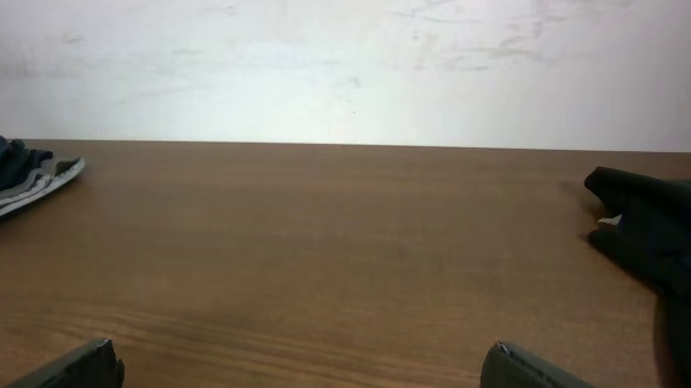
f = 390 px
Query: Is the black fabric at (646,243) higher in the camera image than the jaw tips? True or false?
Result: true
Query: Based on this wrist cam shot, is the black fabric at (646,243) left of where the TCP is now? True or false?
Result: false
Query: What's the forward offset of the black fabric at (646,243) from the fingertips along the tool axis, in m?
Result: around 0.234 meters
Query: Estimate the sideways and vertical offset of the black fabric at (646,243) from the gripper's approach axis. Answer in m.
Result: right by 0.305 meters; down by 0.094 meters
